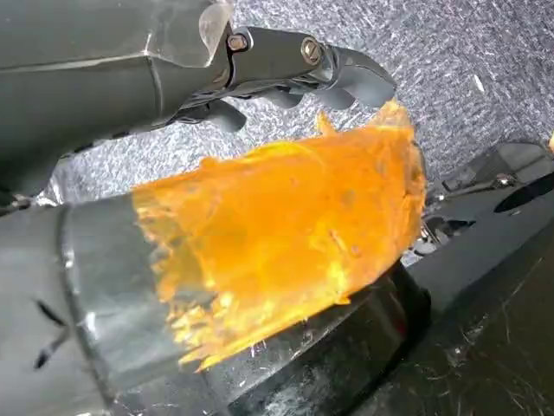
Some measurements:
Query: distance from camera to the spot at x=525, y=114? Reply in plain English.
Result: Looks like 49.8 centimeters.
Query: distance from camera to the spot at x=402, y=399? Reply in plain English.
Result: Looks like 9.1 centimeters.
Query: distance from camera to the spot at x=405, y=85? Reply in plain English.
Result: Looks like 57.5 centimeters.
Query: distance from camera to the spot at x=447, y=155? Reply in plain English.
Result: Looks like 56.4 centimeters.
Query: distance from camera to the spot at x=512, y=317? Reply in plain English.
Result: Looks like 10.8 centimeters.
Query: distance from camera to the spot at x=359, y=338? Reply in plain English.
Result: Looks like 9.8 centimeters.
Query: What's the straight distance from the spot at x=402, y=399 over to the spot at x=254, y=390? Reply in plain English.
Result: About 3.7 centimeters, straight-line.
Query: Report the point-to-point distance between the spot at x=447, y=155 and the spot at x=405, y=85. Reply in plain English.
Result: Just about 12.8 centimeters.
